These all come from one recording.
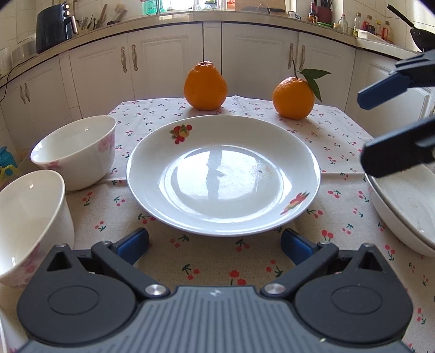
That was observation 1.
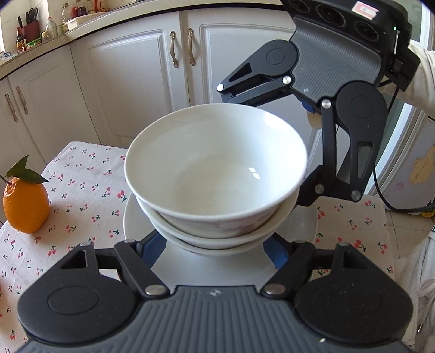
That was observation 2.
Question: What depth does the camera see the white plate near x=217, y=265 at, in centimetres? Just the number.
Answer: 17.9

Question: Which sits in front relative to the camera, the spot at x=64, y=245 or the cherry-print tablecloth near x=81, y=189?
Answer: spot at x=64, y=245

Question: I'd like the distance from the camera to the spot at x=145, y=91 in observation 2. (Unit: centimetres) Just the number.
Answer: 75.7

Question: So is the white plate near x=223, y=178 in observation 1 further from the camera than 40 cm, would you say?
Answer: no

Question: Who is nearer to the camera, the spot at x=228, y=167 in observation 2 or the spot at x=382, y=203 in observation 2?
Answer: spot at x=228, y=167 in observation 2

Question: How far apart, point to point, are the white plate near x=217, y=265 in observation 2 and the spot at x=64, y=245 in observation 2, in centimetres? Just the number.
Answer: 19.6

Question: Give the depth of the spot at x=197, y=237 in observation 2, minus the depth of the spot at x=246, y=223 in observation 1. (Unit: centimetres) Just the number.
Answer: -5.6

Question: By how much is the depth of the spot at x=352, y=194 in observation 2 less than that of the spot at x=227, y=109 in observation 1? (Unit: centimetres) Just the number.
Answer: 26.0

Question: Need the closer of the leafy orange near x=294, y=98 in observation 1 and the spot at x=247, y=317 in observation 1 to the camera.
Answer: spot at x=247, y=317 in observation 1

